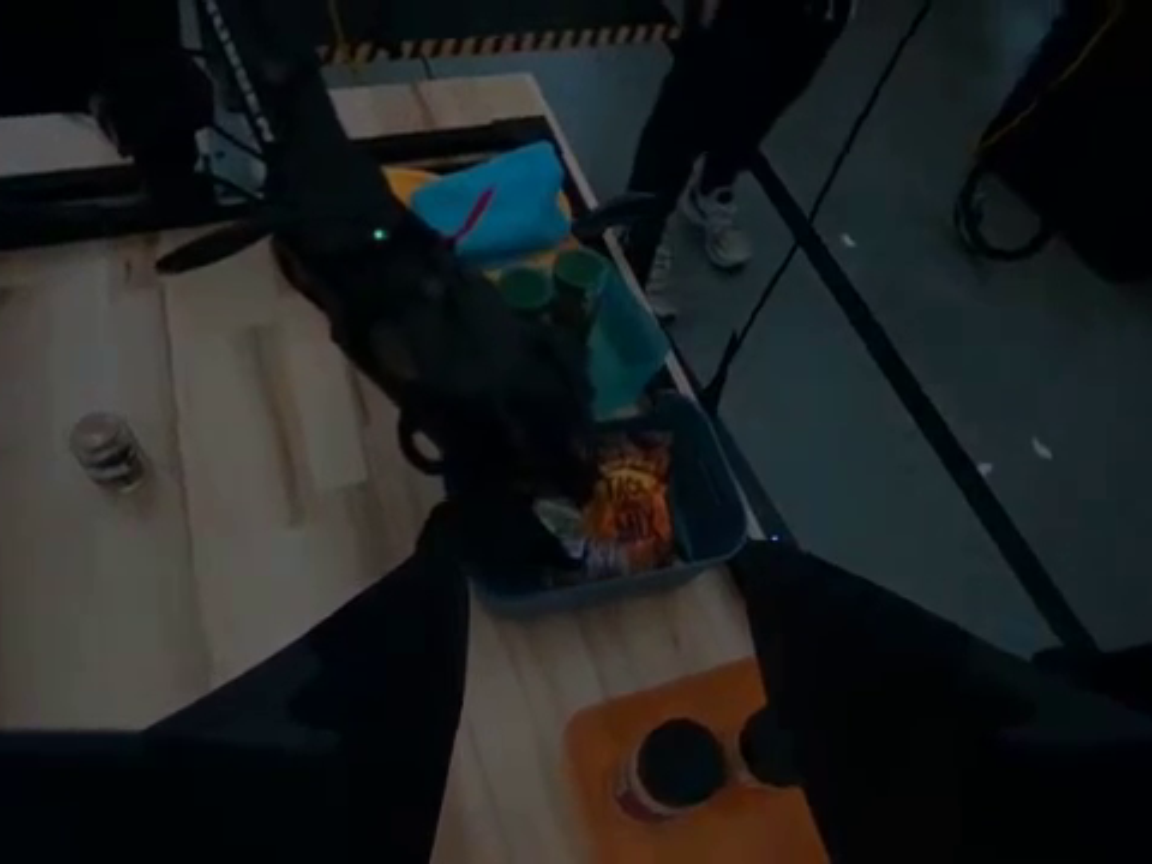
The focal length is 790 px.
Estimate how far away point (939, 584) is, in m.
1.596
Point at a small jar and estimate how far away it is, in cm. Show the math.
Pixel: (670, 778)
Endpoints: (640, 744), (699, 803)
Apparent span = √((699 − 640)² + (803 − 744)²) = 83 px
Physical span ≈ 4.3 cm
Distance from the camera = focal length × physical span / apparent span = 790 × 4.3 / 83 = 40.9 cm
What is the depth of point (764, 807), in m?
0.509
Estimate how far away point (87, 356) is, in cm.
64.4
